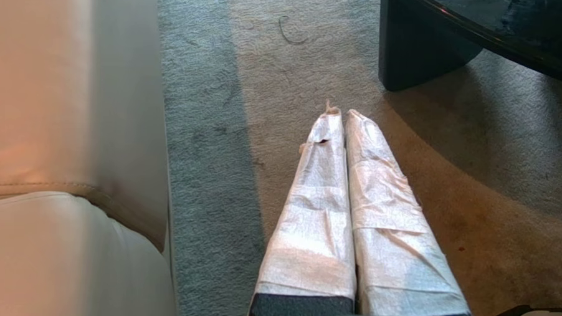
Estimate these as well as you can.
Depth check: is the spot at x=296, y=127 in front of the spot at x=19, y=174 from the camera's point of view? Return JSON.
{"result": false}
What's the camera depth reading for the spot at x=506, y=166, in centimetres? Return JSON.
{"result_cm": 77.1}
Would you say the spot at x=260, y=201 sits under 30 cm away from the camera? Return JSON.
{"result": false}
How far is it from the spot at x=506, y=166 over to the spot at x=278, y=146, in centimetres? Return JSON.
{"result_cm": 45.4}
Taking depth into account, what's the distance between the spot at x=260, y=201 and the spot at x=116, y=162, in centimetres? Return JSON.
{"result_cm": 40.6}
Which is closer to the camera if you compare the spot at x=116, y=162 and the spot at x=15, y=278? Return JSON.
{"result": "spot at x=15, y=278"}
